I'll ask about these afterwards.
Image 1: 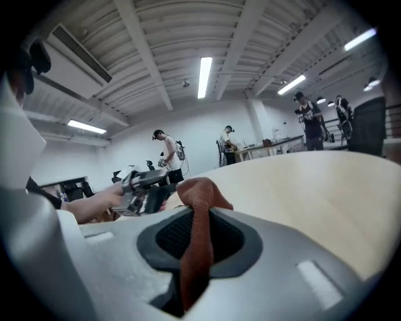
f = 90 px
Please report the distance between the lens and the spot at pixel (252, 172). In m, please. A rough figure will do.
Maybe 0.5 m.
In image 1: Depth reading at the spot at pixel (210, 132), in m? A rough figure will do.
Depth: 3.2 m.
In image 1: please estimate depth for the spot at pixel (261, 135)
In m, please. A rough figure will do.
3.2 m from the camera.
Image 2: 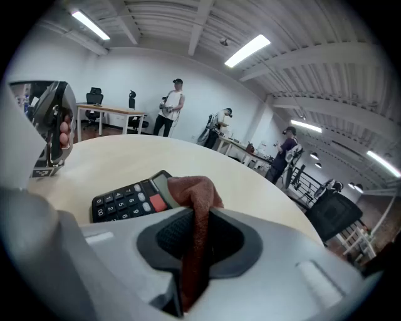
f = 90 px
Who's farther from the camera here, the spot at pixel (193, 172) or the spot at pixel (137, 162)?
The spot at pixel (193, 172), by depth.
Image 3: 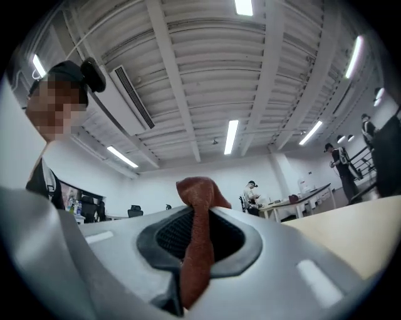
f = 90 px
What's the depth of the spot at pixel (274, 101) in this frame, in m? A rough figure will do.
1.9 m, roughly.
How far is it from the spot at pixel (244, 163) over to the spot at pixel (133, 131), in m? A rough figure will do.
About 3.8 m.
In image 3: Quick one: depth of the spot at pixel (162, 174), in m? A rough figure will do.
3.8 m.
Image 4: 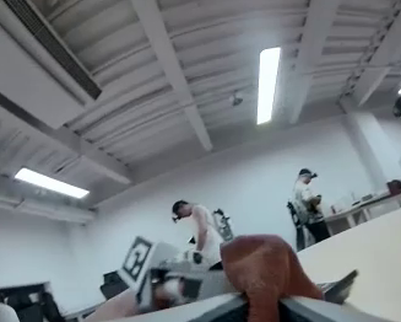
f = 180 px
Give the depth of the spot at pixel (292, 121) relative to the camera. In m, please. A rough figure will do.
Looks like 3.4 m.
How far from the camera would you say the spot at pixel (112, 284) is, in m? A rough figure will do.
Around 2.7 m.
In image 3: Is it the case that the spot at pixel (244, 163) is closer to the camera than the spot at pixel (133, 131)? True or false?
False
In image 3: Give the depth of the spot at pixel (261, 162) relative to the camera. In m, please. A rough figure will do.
The camera is 3.4 m from the spot at pixel (261, 162).
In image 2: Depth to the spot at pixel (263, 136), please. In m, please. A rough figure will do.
The camera is 3.4 m from the spot at pixel (263, 136).
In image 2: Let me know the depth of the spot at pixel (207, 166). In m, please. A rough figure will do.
0.4 m.
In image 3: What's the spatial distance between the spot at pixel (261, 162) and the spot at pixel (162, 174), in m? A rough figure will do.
Around 4.1 m, point to point.
